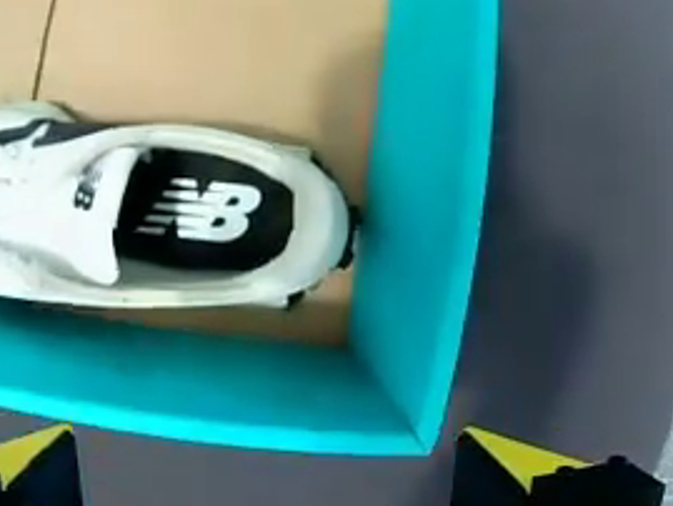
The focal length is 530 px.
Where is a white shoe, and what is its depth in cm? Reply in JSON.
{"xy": [96, 214], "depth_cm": 19.1}
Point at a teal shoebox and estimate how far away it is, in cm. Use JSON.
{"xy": [434, 81], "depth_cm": 21.3}
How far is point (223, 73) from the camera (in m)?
0.298
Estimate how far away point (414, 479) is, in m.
0.329
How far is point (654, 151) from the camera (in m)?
0.323
